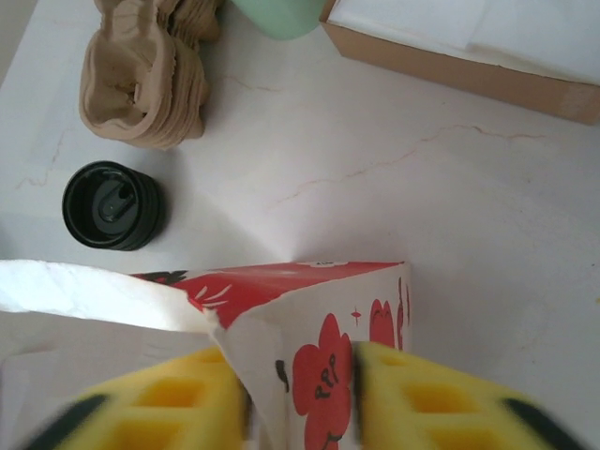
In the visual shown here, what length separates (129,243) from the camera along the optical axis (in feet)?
1.237

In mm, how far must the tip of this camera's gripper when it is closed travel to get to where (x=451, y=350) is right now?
228

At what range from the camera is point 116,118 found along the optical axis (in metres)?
0.362

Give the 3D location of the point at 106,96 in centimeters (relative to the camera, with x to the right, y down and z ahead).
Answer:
(-18.8, -12.6, 35.7)

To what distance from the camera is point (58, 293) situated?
9.2 centimetres

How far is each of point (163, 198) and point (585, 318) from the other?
0.397 meters

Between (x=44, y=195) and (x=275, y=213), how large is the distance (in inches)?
14.65

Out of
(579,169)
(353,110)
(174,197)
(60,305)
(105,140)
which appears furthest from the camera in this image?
(105,140)

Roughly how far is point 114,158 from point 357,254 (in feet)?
1.086

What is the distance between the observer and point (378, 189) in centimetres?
31.4

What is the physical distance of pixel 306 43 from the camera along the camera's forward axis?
1.164 ft

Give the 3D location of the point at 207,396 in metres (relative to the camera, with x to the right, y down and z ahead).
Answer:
(-0.016, 0.030, 0.065)

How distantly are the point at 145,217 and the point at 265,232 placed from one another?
0.124m

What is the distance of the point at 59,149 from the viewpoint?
50.8 cm

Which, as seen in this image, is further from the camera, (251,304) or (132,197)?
(132,197)

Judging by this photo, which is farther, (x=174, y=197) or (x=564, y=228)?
(x=174, y=197)

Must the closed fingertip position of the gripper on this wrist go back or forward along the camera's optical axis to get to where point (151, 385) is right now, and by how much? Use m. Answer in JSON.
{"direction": "back", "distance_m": 0.026}

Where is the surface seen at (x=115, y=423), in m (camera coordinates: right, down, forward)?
(-0.028, 0.031, 0.056)

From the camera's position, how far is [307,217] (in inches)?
13.37

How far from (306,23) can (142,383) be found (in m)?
0.352

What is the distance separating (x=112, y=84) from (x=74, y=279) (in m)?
0.338

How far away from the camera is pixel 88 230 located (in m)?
0.380

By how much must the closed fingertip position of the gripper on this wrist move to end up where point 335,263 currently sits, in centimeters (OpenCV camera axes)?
(3.0, -0.1, 21.4)

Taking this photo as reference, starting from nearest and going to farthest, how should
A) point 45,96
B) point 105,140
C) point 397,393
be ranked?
point 397,393 < point 105,140 < point 45,96

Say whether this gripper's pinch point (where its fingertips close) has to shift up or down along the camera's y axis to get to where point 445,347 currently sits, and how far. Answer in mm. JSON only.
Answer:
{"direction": "down", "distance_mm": 60}

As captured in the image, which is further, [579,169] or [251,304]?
[579,169]

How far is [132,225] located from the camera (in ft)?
1.202
